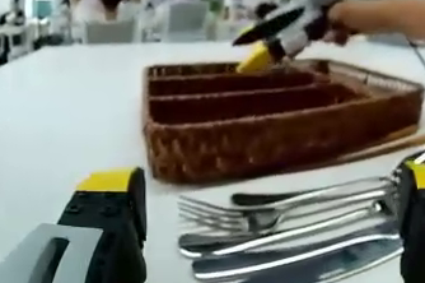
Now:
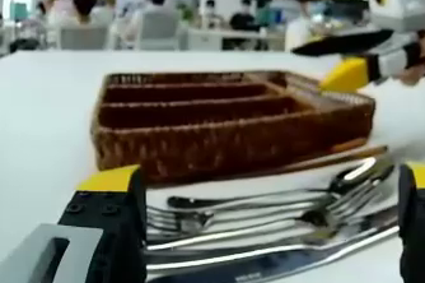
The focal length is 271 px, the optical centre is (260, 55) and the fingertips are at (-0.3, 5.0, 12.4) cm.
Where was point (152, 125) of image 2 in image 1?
[210, 119]
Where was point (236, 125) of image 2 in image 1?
[296, 115]
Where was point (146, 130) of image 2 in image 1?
[208, 124]
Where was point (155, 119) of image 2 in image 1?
[209, 111]
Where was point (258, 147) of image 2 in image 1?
[316, 137]
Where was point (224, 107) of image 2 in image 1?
[279, 97]
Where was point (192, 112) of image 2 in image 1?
[245, 103]
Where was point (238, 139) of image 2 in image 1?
[295, 130]
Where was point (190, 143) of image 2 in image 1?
[251, 136]
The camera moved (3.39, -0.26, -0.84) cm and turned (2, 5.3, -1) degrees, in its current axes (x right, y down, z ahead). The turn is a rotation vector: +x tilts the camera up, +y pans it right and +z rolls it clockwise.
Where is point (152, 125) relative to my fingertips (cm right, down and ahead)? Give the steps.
In image 1: (210, 119)
Lens distortion: too large to triangulate
Depth by eye ≈ 28.8 cm
Right of the camera ≈ -12.5 cm
Down from the camera ≈ 8.1 cm
From the fingertips = (right, down, depth) - fingertips = (-12.5, 8.1, 28.8) - (-0.3, 5.0, 12.4) = (-12.2, 3.1, 16.4) cm
Between the fingers? no
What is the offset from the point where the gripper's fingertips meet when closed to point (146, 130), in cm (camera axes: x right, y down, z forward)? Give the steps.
In image 1: (208, 124)
Lens distortion: too large to triangulate
Depth by eye ≈ 20.5 cm
Right of the camera ≈ -9.4 cm
Down from the camera ≈ 6.2 cm
From the fingertips = (right, down, depth) - fingertips = (-9.4, 6.2, 20.5) - (-0.3, 5.0, 12.4) = (-9.1, 1.2, 8.1) cm
Between the fingers? no
